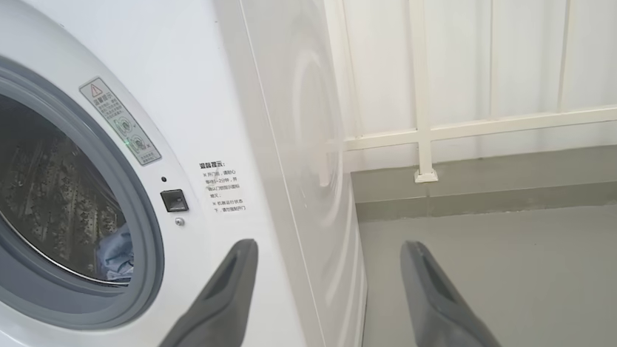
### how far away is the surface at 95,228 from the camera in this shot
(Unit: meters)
0.597 m

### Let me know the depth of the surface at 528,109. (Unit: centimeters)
111.8 cm

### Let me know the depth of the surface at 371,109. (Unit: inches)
48.3 in

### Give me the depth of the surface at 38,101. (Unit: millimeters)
345 mm

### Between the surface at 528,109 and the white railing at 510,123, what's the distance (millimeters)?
75 mm

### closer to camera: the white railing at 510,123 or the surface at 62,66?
the surface at 62,66

